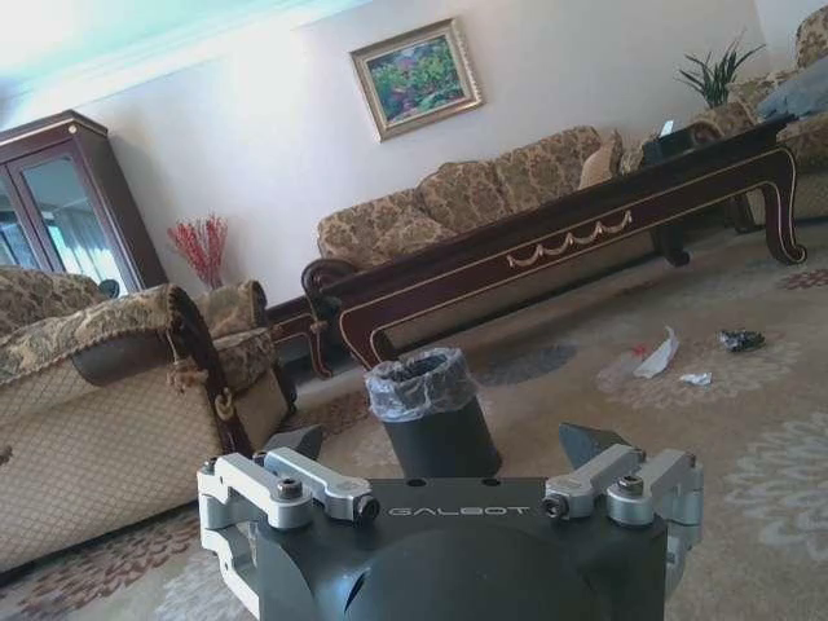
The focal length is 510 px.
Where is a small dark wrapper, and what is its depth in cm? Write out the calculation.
Position in the image: (740, 339)
Opposite edges: (721, 341), (763, 341)
Span in pixels = 763 − 721 = 42 px
Actual span ≈ 9.7 cm
Depth = focal length × actual span ÷ span in pixels = 510 × 9.7 ÷ 42 = 117.8 cm
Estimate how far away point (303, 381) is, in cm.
321.9
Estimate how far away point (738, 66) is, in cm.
380.9
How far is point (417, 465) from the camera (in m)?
1.082
